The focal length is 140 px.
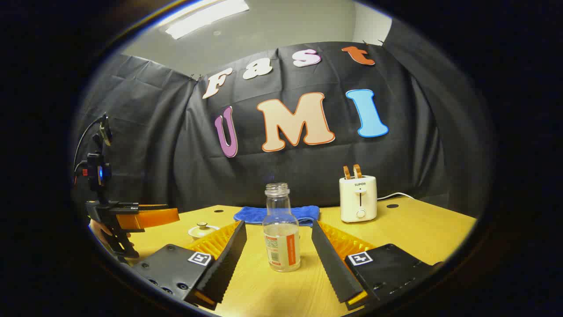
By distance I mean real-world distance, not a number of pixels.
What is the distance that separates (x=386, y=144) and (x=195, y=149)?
1157mm

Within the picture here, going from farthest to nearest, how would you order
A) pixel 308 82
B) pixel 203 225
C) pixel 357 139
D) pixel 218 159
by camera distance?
pixel 218 159, pixel 308 82, pixel 357 139, pixel 203 225

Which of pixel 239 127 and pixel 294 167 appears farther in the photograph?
pixel 239 127

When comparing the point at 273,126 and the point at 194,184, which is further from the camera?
the point at 194,184

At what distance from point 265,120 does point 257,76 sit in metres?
0.446

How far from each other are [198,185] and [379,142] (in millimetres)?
1154

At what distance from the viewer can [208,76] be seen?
100.6cm

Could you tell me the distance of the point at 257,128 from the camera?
73.8cm

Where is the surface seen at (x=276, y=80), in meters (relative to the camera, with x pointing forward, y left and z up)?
(0.740, 0.034, 0.574)

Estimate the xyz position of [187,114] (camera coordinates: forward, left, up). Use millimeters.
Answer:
(911, 786, 446)

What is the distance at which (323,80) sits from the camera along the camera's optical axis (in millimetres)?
642

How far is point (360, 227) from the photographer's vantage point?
33.4cm

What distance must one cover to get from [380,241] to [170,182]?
1157mm

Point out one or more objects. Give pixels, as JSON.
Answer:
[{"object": "water bottle", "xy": [281, 229]}]

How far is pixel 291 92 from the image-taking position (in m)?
0.695

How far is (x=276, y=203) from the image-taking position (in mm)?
203

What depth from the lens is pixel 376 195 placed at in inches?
14.08

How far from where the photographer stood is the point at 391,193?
0.519m
